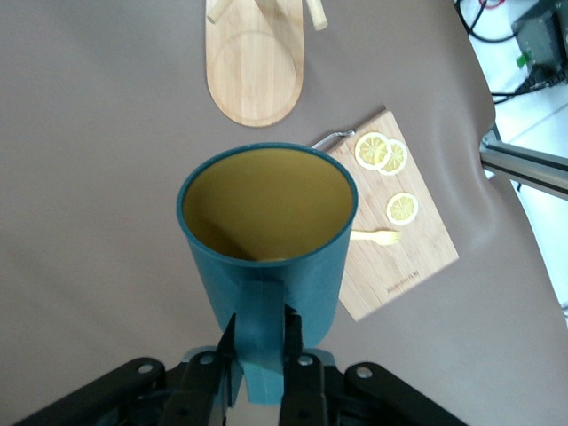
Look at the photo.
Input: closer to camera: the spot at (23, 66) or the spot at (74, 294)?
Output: the spot at (23, 66)
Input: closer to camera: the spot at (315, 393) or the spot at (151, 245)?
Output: the spot at (315, 393)
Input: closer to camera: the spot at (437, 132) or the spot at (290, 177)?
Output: the spot at (290, 177)
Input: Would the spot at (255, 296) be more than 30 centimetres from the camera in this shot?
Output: no
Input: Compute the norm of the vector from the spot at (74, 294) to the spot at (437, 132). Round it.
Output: 67 centimetres
